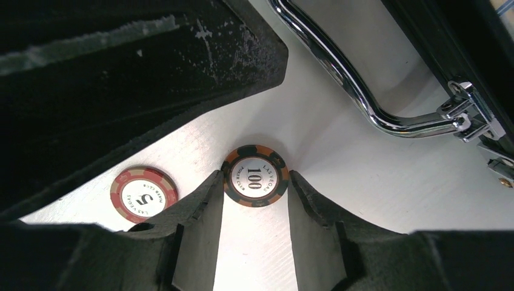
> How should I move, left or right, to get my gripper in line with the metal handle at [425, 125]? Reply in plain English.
To bring the tool in line with the metal handle at [425, 125], nudge it right.
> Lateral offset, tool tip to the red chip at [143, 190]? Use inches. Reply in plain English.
Compared with the fingertips, the red chip at [143, 190] sits off to the side by 2.6 inches to the left.
